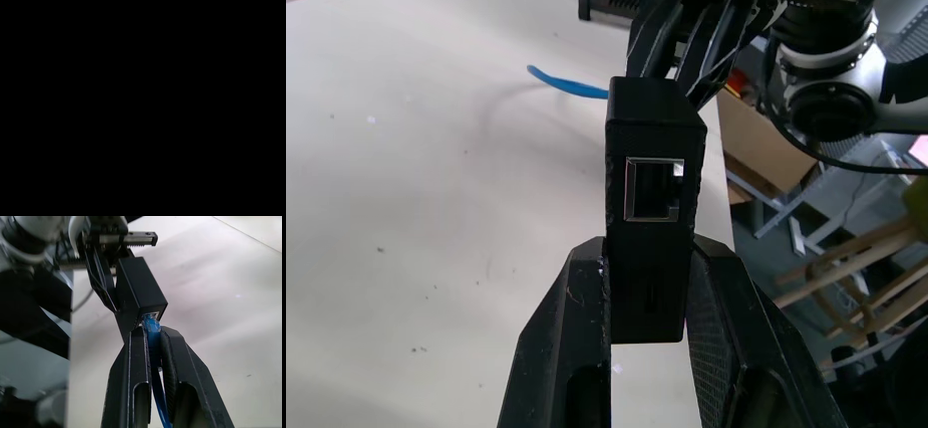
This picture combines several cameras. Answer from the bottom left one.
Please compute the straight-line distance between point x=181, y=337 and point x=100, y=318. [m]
0.252 m
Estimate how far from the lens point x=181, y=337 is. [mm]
81 mm
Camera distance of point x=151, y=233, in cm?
17.7 cm
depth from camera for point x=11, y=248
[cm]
21.1 cm
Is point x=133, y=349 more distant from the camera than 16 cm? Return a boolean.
false
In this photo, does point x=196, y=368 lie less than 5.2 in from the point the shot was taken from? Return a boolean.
true
